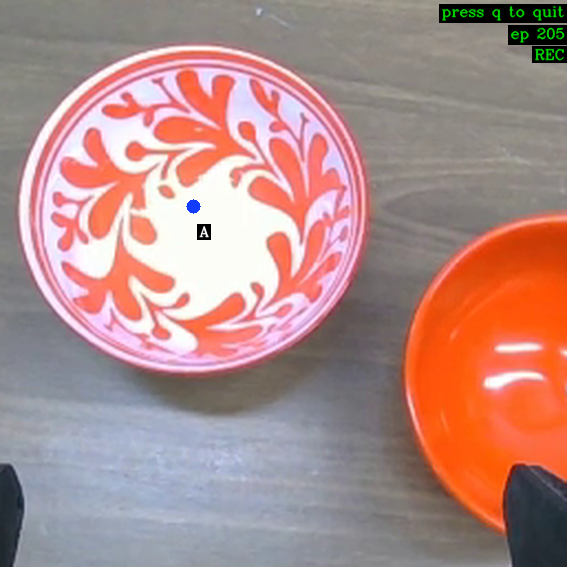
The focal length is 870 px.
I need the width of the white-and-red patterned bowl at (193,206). roughly 114 mm
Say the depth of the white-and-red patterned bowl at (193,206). 327 mm, roughly.
